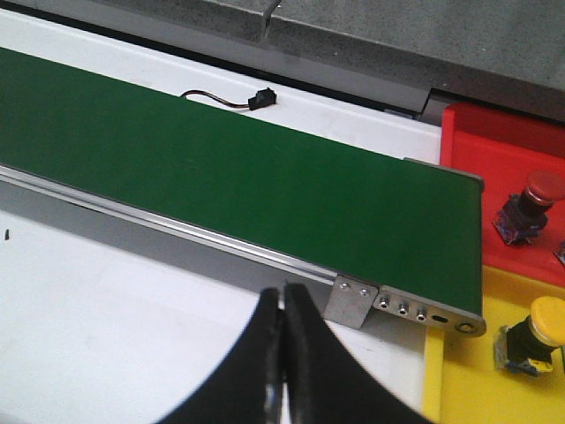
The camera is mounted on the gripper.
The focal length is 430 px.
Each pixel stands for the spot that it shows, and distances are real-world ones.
What is the Euclidean distance between pixel (295, 37) and pixel (81, 320)?
=> 40.3 cm
How far is pixel (438, 208) to pixel (161, 74)?
=> 40.8 cm
Estimate the camera's range to pixel (161, 74).
=> 59.6 cm
What's the camera's distance to pixel (252, 281)?
=> 40.3 cm
Distance from camera: which is greater, pixel (81, 320) or pixel (295, 37)?
=> Pixel (295, 37)
Say how far pixel (176, 129) is from pixel (252, 281).
=> 16.4 cm
Do you think pixel (139, 95) or pixel (438, 208) is closer to the camera?
=> Pixel (438, 208)
